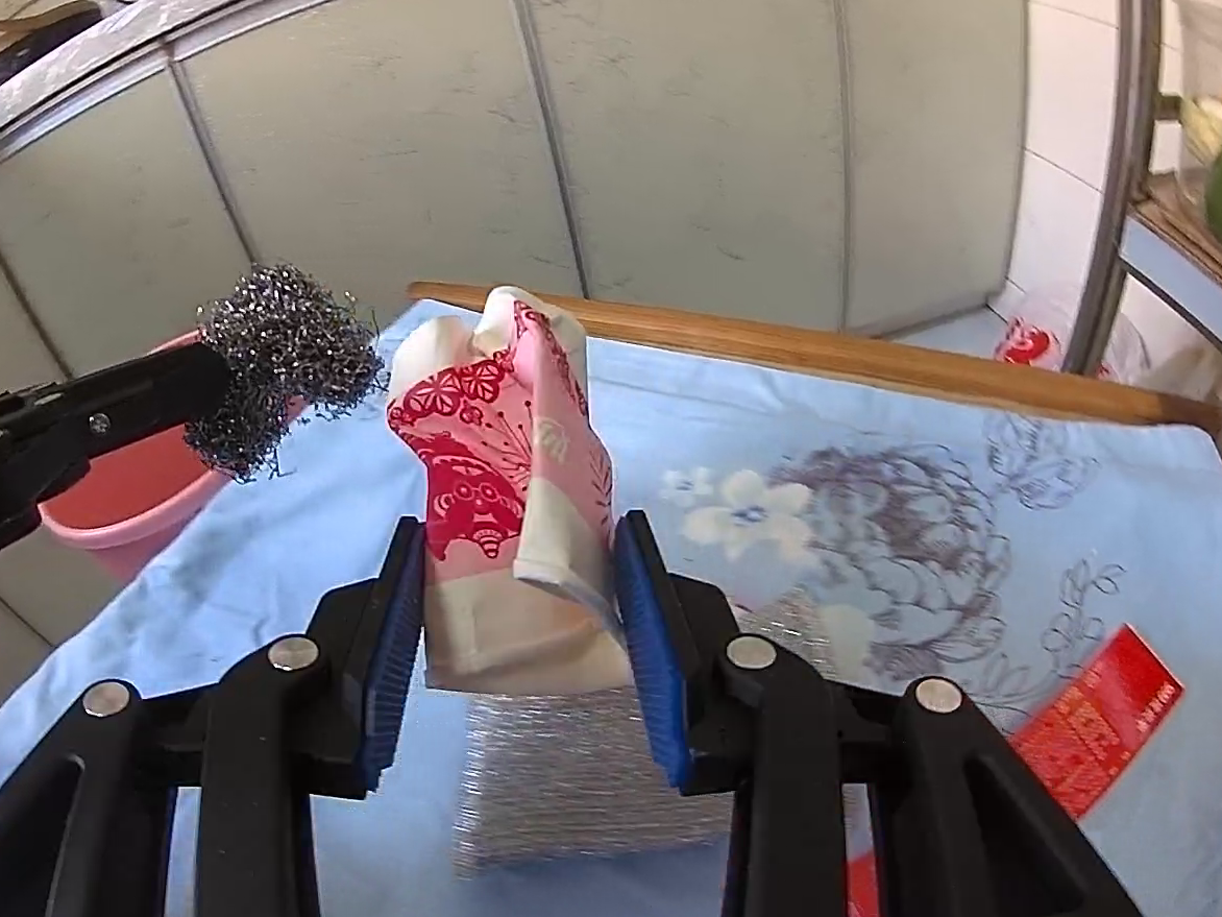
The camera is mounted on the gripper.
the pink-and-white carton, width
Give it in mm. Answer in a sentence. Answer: The pink-and-white carton is roughly 37 mm across.
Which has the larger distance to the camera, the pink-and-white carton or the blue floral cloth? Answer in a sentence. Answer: Depth comparison of the pink-and-white carton and the blue floral cloth: the farther is the blue floral cloth.
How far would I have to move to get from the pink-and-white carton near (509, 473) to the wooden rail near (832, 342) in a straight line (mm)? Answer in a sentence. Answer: Taking depth into account, the pink-and-white carton and the wooden rail are 248 mm apart.
